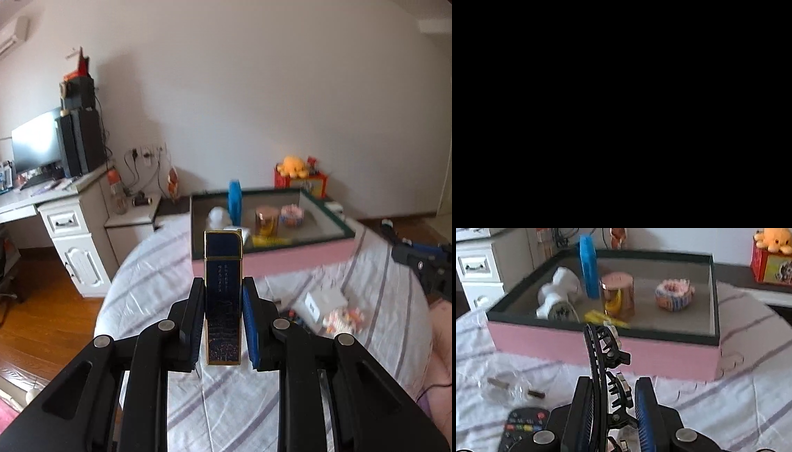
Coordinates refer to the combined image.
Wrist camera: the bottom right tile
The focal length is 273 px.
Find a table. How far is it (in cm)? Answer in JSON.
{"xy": [750, 412], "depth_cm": 22.5}
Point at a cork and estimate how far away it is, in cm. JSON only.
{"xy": [536, 394], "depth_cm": 26.2}
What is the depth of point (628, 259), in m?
0.470
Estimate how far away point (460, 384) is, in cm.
28.7
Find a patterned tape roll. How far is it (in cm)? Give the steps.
Pixel: (674, 294)
Edges: (655, 295), (694, 295)
Apparent span = 694 - 655 = 39 px
True span: about 5.7 cm
Distance from the camera = focal length * true span / apparent span = 273 * 5.7 / 39 = 39.9 cm
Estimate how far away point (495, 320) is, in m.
0.320
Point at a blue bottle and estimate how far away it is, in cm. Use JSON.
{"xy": [589, 267], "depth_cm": 40.2}
